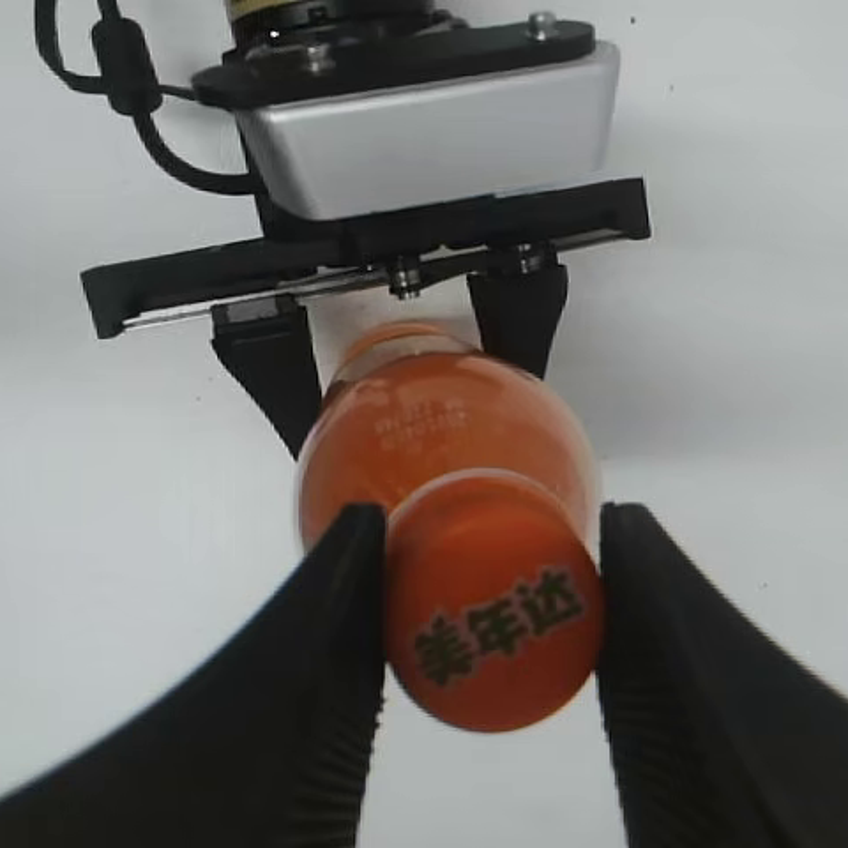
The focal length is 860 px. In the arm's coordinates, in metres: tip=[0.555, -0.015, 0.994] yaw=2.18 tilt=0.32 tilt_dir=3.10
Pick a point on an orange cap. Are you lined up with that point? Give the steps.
Orange cap: at (490, 617)
Spot straight below the gripper: (496, 573)
Error right in the image ≈ -0.004 m
Error up in the image ≈ -0.001 m
Image right, in the arm's axes = (cos(yaw), sin(yaw)) = (cos(2.18), sin(2.18)) = (-0.572, 0.820)
Image up, in the arm's axes = (-sin(yaw), cos(yaw)) = (-0.820, -0.572)
Move = error right * image right + error up * image up = -0.004 * (-0.572, 0.820) + (-0.001) * (-0.820, -0.572) = (0.003, -0.003) m
Goal = tip + move = (0.555, -0.015) + (0.003, -0.003) = (0.558, -0.018) m
Length of the move = sqrt(0.003^2 + (-0.003)^2) = 0.004 m
Lined up (within 0.02 m)? 0.004 < 0.02, so yes
